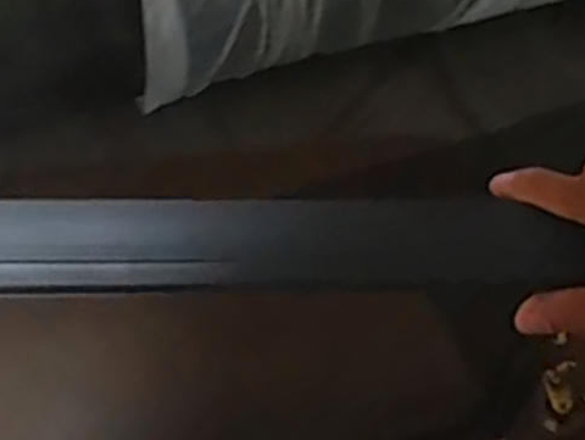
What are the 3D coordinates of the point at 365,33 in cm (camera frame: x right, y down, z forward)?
(9.0, -23.7, 113.6)

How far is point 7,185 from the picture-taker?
3.608 ft

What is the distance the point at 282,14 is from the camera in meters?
1.068

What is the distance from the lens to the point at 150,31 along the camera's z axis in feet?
3.322

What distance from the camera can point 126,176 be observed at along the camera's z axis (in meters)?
1.142

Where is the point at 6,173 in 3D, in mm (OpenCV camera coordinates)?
(-365, -59, 1098)

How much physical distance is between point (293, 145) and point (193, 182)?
0.140 metres

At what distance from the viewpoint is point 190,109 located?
115.5 cm

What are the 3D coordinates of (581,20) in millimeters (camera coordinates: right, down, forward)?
(390, -274, 1257)

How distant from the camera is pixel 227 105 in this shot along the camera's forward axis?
1158mm

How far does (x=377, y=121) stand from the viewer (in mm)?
1180

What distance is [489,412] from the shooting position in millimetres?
940

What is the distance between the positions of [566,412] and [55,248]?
70.6cm

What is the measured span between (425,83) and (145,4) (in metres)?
0.396

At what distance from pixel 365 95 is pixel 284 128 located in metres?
0.112

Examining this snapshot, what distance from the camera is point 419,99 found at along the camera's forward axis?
3.889 ft
